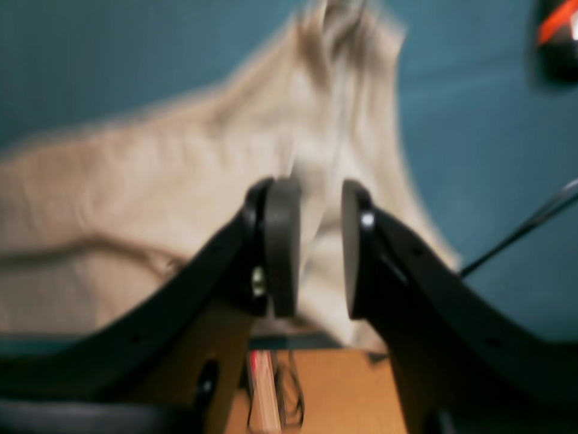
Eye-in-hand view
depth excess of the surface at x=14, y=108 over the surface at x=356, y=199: 24 cm
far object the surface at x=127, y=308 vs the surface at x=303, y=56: the surface at x=127, y=308
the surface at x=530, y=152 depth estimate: 18 cm
